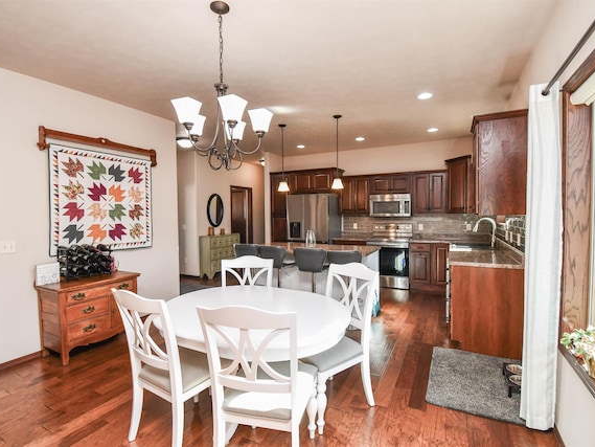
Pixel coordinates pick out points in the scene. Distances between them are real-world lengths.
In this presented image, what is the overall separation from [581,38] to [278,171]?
218 inches

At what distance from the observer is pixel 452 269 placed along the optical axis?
291 centimetres

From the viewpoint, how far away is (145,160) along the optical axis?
390cm

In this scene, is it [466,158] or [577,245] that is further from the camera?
[466,158]

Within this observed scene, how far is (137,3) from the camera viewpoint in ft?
6.28

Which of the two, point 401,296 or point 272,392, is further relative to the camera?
point 401,296

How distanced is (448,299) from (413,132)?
271cm

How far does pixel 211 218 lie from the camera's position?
21.6ft

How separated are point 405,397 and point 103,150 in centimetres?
379

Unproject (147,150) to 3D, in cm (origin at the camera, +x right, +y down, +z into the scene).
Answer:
(-186, -91, 392)

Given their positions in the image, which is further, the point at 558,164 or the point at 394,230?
the point at 394,230

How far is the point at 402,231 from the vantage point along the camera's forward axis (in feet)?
19.0

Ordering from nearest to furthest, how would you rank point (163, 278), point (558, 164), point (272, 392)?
1. point (272, 392)
2. point (558, 164)
3. point (163, 278)

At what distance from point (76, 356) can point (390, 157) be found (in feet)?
17.9

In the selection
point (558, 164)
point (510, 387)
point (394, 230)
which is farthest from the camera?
point (394, 230)

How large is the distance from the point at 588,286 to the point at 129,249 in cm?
413

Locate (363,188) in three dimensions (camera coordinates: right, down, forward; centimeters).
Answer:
(125, -65, 586)

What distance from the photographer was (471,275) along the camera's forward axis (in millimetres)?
2812

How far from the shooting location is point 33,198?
9.77ft

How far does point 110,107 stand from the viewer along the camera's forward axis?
11.7 feet

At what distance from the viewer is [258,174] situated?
26.7ft

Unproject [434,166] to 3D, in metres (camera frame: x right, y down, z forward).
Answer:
(2.48, -1.02, 5.58)

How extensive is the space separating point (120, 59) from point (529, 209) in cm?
319
